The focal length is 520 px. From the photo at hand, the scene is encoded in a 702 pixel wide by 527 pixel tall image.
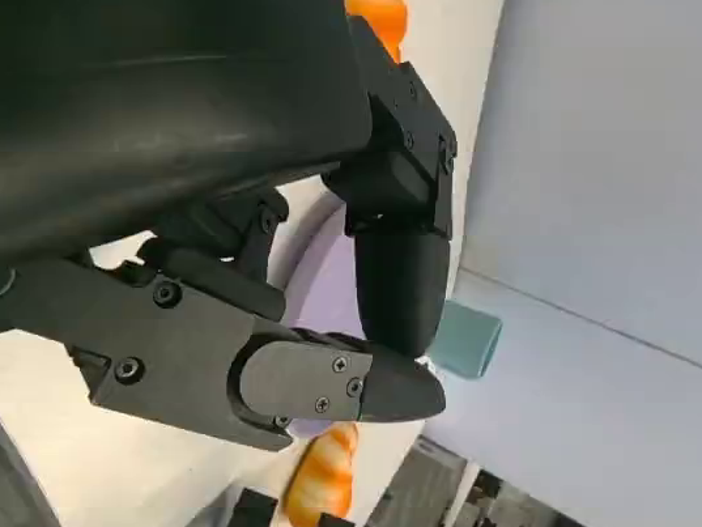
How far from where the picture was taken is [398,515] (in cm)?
302.5

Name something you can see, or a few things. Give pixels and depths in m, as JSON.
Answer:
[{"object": "plate", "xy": [310, 279], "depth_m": 0.311}]

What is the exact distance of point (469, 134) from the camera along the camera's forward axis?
1.899 ft

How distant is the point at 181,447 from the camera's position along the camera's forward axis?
0.980 feet

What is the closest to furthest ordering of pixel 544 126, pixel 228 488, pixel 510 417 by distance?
pixel 228 488 → pixel 544 126 → pixel 510 417

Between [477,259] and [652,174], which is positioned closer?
[652,174]

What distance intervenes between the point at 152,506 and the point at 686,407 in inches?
22.04

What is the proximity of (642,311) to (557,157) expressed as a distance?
0.196 meters

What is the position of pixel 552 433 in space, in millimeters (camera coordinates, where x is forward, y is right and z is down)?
(702, 284, 241)

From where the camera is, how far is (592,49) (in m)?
0.479

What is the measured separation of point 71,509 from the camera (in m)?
0.237

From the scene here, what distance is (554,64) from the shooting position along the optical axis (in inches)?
20.03

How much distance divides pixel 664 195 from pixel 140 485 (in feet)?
1.660

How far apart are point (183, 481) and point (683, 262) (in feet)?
1.624

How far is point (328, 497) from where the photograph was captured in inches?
16.99

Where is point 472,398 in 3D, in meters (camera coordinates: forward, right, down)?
(0.780, 0.188, 0.209)

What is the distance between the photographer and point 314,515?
16.94 inches

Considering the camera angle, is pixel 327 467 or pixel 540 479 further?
pixel 540 479
